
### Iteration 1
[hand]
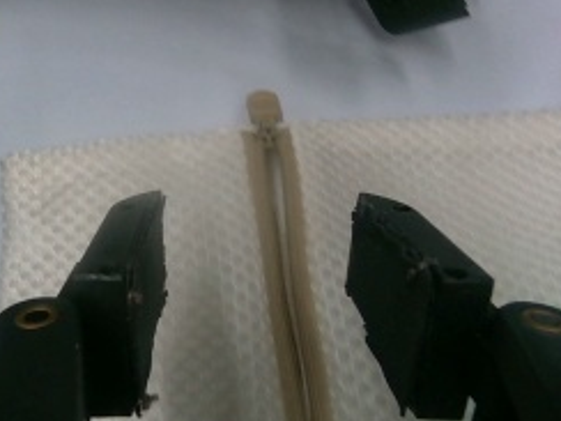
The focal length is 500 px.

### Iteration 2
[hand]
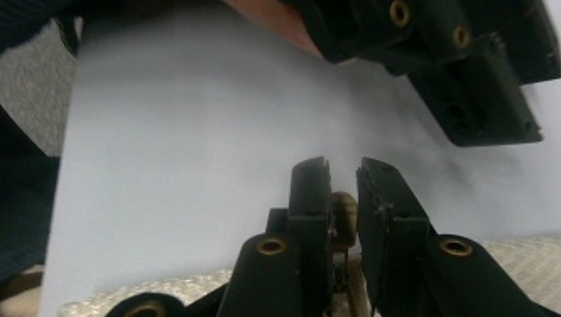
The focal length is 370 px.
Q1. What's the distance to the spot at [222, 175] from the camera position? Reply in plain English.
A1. The depth is 13.3 cm.

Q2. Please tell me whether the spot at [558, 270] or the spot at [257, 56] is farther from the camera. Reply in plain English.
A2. That's the spot at [257, 56].

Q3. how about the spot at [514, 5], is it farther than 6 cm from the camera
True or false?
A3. True.

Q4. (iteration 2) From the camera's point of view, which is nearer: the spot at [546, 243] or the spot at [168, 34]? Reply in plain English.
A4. Going with the spot at [546, 243].

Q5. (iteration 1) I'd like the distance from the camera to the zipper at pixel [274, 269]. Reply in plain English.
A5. 14.5 cm, roughly.

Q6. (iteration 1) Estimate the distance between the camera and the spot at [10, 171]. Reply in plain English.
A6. The camera is 13.7 cm from the spot at [10, 171].

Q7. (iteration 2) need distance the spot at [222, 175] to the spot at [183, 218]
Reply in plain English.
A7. That's roughly 2.0 cm.

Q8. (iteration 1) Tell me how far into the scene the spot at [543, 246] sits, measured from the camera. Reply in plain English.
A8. Estimated at 16.1 cm.

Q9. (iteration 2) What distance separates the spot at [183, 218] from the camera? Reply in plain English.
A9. 12.8 cm, roughly.

